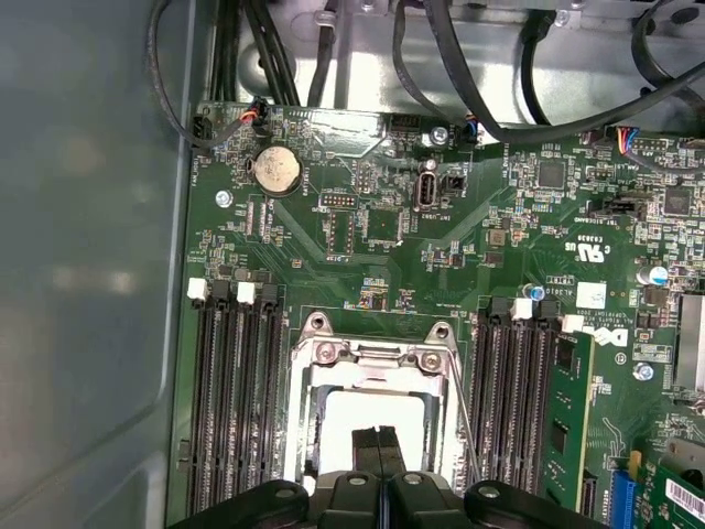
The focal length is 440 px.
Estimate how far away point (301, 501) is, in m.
0.10
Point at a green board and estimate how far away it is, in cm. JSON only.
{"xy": [348, 247], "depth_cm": 19.7}
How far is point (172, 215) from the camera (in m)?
0.19
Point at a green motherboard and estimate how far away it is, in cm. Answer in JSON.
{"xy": [392, 226], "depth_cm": 19.6}
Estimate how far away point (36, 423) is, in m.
0.11
